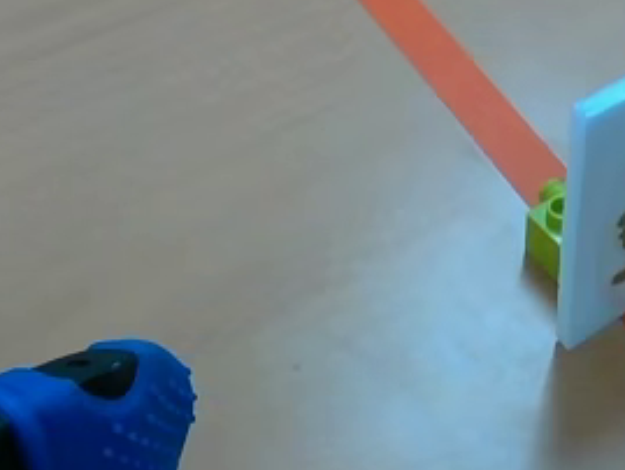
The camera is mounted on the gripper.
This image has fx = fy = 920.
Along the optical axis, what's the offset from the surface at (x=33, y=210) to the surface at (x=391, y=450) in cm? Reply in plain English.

That's about -6.5 centimetres.

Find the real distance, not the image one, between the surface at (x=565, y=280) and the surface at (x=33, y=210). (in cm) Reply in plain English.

approx 17.3 centimetres

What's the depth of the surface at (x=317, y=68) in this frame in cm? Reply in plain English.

I'd say 32.7 centimetres.

